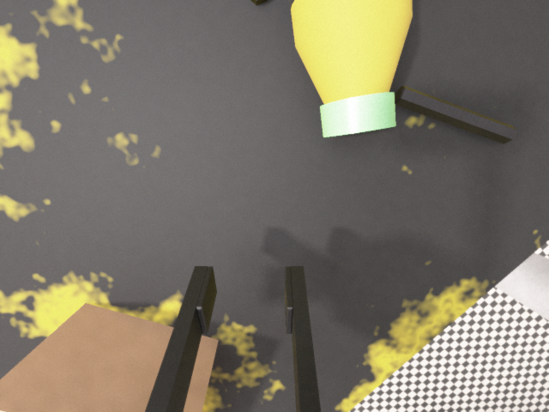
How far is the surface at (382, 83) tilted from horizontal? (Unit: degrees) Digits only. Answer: 34
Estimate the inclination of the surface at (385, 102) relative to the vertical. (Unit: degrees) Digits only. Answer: 62
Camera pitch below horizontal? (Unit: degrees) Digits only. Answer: 77
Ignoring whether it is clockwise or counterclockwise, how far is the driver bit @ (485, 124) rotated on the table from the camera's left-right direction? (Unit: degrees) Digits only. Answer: 18
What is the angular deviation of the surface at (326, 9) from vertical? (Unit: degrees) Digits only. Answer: 52
